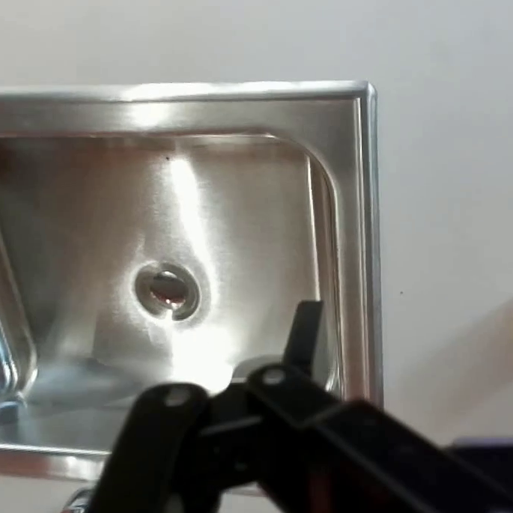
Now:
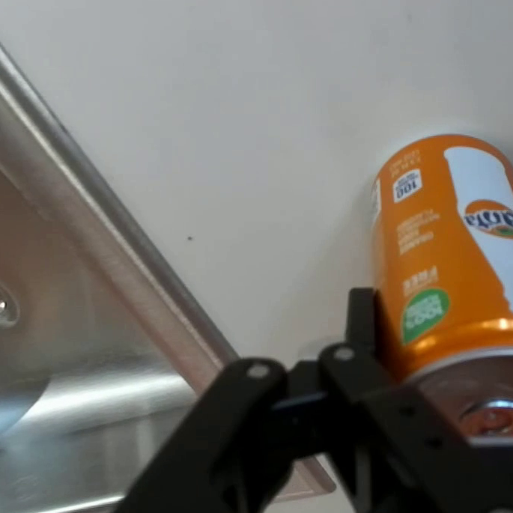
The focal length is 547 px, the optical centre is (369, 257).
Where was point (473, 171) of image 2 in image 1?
out of view
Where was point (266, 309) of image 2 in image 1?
[424, 348]
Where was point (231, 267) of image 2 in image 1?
[420, 315]
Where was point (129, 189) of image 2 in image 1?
[395, 255]
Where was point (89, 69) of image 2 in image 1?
[416, 196]
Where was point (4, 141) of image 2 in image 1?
[353, 212]
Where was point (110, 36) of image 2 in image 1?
[436, 186]
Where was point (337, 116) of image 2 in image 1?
out of view
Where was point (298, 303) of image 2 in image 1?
[444, 350]
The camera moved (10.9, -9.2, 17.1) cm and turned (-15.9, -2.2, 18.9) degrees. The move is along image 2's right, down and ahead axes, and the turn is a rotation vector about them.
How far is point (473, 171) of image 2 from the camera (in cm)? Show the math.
In image 1: out of view, so can't triangulate
Estimated depth ≈ 17.5 cm
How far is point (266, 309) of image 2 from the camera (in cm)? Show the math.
In image 1: (424, 348)
Lens distortion: small
Without the rotation = (424, 348) rotated by (15.9, 2.2, -18.9) degrees = (447, 172)
Parallax in x = 447 − 266 = 181 px
Pixels from centre = 447 − 369 = 78 px
Depth = (focal length × move right − pixels from centre × move ahead) ÷ parallax = (547 × 10.9 − 78 × 17.1) ÷ 181 = (5962.3 − 1333.8) ÷ 181 = 4628.5 ÷ 181 = 25.6 cm
